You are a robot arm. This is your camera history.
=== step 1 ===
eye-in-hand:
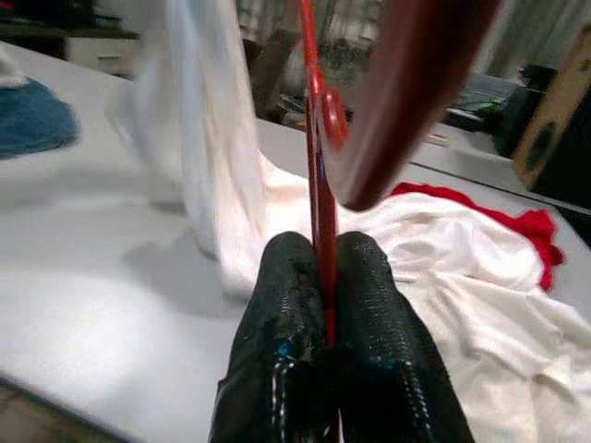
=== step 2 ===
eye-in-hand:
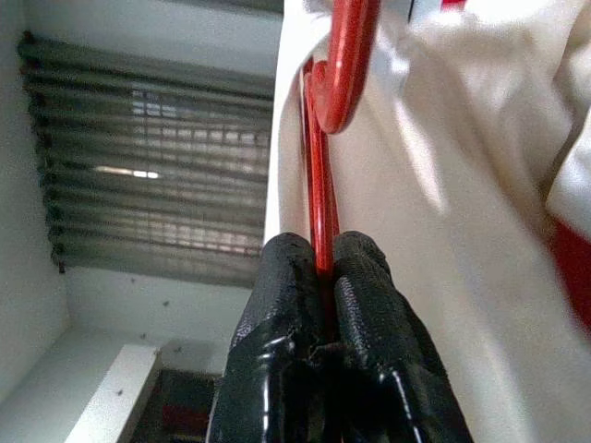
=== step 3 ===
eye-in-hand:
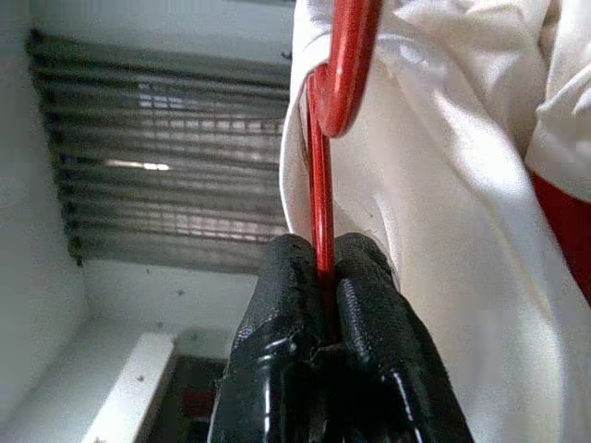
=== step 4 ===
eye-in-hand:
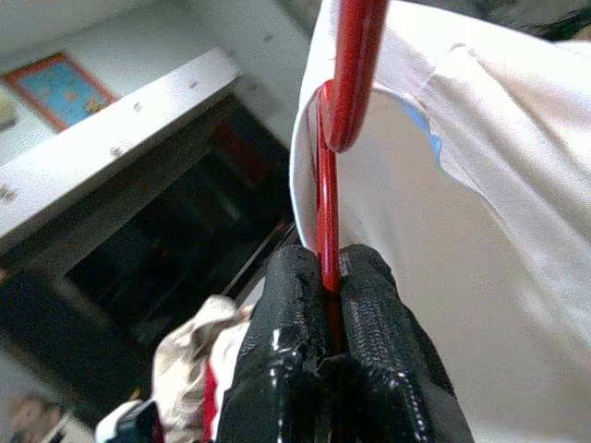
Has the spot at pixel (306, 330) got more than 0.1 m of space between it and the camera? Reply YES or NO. NO
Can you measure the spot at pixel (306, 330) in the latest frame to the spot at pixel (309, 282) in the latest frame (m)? 0.015 m
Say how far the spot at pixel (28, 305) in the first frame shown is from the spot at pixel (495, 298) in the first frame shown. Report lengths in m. 0.331 m
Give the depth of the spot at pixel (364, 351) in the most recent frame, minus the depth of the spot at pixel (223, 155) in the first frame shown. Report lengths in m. -0.247 m
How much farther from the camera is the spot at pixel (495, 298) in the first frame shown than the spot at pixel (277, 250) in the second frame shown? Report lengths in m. 0.181 m
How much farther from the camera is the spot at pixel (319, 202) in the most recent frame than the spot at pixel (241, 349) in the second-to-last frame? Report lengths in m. 0.027 m
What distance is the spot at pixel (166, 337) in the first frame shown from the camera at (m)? 0.268 m
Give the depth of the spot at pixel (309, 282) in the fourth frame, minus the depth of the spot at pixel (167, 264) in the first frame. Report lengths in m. -0.258 m
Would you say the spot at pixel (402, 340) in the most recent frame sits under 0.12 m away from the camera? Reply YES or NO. YES
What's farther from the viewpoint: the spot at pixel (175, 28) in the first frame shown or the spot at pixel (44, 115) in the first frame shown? the spot at pixel (44, 115) in the first frame shown
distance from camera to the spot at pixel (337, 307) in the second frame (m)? 0.070 m
